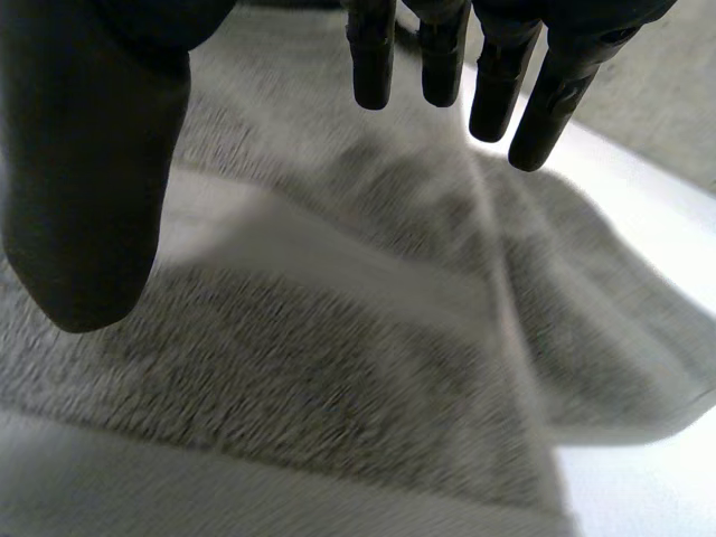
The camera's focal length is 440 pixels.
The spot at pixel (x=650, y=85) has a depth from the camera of 55.4 centimeters.
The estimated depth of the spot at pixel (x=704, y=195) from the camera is 55.2 centimeters.
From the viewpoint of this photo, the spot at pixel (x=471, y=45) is 65.4 centimeters away.
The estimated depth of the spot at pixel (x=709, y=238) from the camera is 44.3 centimeters.
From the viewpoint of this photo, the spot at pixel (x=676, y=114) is 55.1 centimeters away.
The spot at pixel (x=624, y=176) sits 49.8 centimeters from the camera.
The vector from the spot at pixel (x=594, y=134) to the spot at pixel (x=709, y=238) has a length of 21.8 centimeters.
